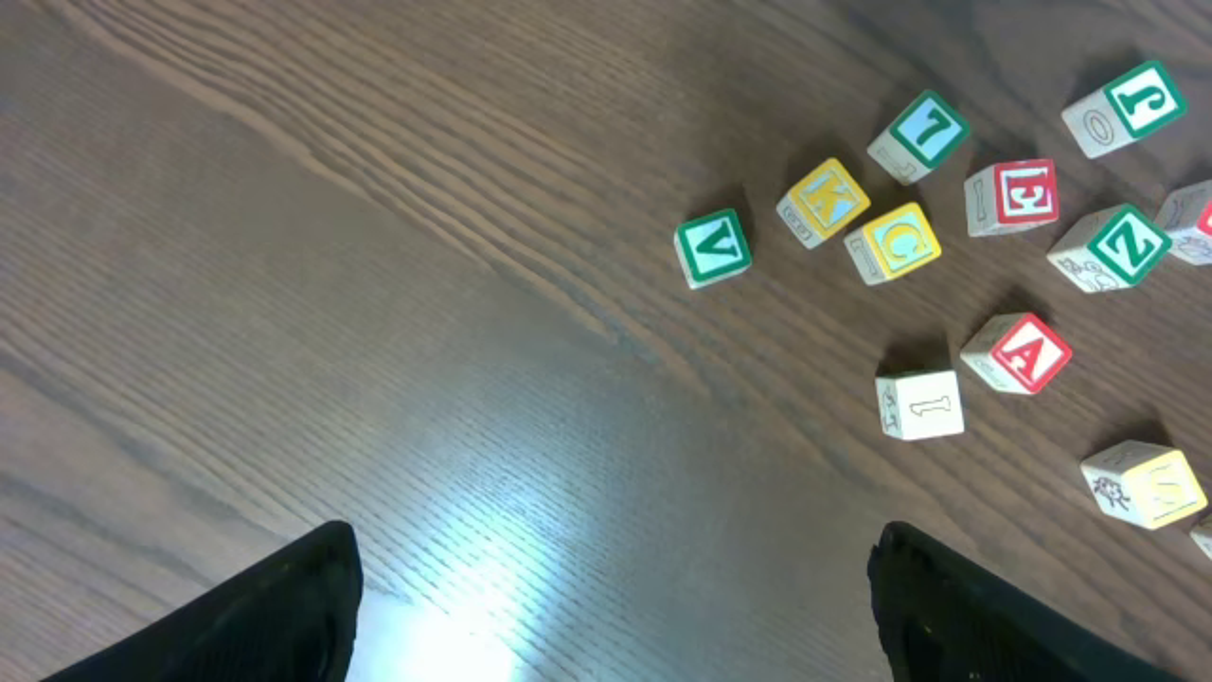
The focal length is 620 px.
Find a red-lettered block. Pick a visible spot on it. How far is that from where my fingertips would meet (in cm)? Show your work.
Where the fingertips would meet: at (604, 559), depth ≈ 9.5 cm
Red-lettered block: at (1015, 351), depth ≈ 29.3 cm
Ahead = object depth - fingertip depth = 29.3 - 9.5 = 19.8 cm
Right of the fingertips ≈ 19.6 cm
Down from the fingertips ≈ -2.9 cm
Straight-line distance = √(ahead² + right² + down²) = √(19.8² + 19.6² + (-2.9)²) = 28.0 cm
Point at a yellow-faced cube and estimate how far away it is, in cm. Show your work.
Position in the image: (826, 199)
Edge pixels: (803, 180), (841, 228)
Apparent size = √((841 - 803)² + (228 - 180)²) = 61 px
Real size ≈ 3.0 cm
Depth = focal length · real size / apparent size = 620 · 3.0 / 61 = 30.5 cm
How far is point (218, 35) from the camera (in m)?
0.35
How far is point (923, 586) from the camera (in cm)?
7.8
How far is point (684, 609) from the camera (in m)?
0.33
